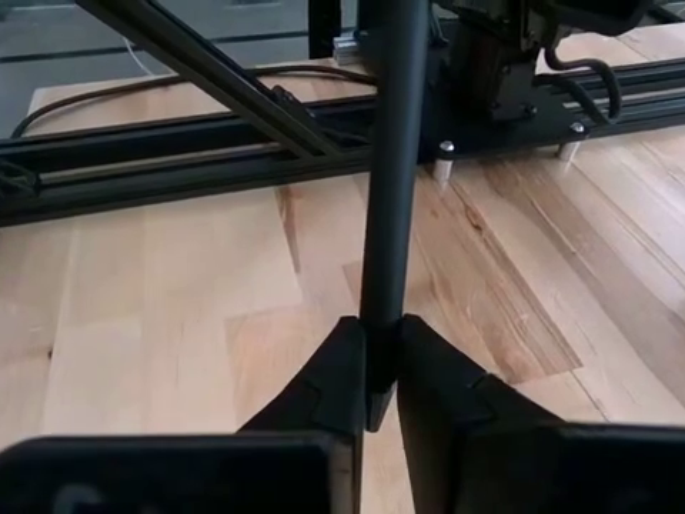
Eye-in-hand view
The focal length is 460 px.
<question>Along the viewing direction, how far away is the thin black pen at (390, 172)?</question>
<answer>94 mm</answer>
<question>Is pixel (40, 29) at a shallower depth than pixel (29, 202)?</question>
<answer>nope</answer>
<question>Pixel (383, 283): less than 43 mm from camera?</question>
<answer>nope</answer>
<question>In this image, is pixel (126, 341) over 200 mm away from the camera?</question>
<answer>yep</answer>
<question>Is pixel (483, 219) at a shallower depth than pixel (582, 156)?</question>
<answer>yep</answer>
<question>Depth estimate for pixel (143, 243), please.</question>
<answer>283 mm</answer>
